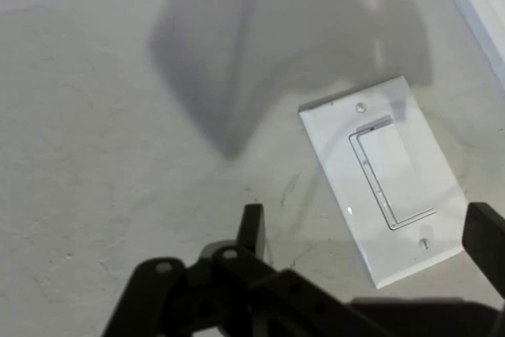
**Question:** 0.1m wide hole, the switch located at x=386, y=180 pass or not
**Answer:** Yes.

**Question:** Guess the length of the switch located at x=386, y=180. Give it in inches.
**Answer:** 4.9in.

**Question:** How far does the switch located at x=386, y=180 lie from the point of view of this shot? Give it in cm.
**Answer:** 23.2cm.

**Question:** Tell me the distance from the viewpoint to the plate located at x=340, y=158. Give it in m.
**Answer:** 0.234m.

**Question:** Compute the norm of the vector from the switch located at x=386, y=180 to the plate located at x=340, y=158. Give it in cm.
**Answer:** 3.2cm.

